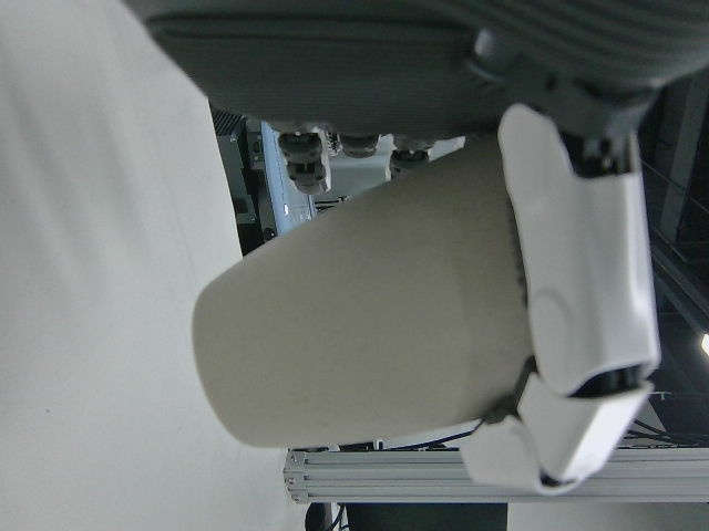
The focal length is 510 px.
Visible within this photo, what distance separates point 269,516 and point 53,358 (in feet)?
1.36

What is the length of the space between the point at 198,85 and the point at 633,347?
0.264 ft

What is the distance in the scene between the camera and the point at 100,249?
295 millimetres

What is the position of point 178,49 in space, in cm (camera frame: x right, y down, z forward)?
(-2.7, -3.3, 7.8)

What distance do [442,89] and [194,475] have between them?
1.301ft

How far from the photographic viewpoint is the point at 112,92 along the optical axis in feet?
1.03

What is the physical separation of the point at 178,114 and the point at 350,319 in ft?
1.14

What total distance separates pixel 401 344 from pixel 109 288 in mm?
251

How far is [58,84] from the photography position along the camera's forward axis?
0.27 m

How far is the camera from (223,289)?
0.13 m

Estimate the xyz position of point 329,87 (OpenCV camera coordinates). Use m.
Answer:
(-0.004, -0.029, 0.084)

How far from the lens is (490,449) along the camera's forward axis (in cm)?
10.5

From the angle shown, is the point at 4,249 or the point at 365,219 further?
the point at 4,249

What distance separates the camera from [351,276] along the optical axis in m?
0.11

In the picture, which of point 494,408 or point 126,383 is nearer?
point 494,408

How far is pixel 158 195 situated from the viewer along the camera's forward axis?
365 millimetres

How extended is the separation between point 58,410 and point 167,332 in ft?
0.39

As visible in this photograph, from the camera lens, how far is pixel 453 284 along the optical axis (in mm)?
102

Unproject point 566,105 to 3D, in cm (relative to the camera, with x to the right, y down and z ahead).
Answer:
(2.9, -2.2, 7.0)

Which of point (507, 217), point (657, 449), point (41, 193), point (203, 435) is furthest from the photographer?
point (657, 449)

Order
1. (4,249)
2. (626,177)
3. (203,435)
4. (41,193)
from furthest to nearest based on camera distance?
(203,435) → (41,193) → (4,249) → (626,177)

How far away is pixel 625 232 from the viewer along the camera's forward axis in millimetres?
73

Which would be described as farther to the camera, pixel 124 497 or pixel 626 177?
pixel 124 497
